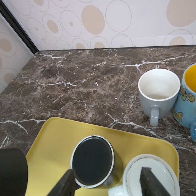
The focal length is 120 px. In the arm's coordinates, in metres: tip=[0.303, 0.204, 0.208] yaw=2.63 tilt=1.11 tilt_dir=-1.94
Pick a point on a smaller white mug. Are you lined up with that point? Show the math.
Smaller white mug: pixel (133, 178)
Where the gripper would land, going straight down: (126, 185)
Error right in the picture ≈ 0.013 m
Error up in the picture ≈ 0.010 m
Picture right, in the arm's axes = (cos(yaw), sin(yaw)) = (cos(2.63), sin(2.63)) = (-0.872, 0.490)
Picture up, in the arm's axes = (-sin(yaw), cos(yaw)) = (-0.490, -0.872)
Move = error right * picture right + error up * picture up = 0.013 * (-0.872, 0.490) + 0.010 * (-0.490, -0.872) = (-0.016, -0.002) m
New position = tip + move = (0.303, 0.204) + (-0.016, -0.002) = (0.287, 0.202) m
Distance to move = sqrt((-0.016)^2 + (-0.002)^2) = 0.016 m
Lined up (within 0.02 m)? 0.016 < 0.02, so yes
